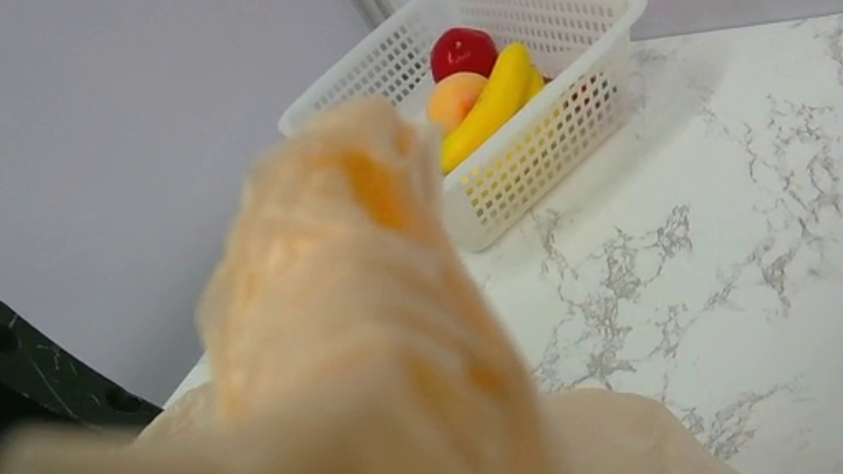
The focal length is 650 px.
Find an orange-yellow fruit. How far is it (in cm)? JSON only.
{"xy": [456, 93], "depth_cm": 60.2}
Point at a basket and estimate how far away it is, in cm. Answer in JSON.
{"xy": [573, 25], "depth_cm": 58.8}
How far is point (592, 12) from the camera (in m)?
0.557
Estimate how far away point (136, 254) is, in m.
0.714
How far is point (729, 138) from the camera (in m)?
0.502
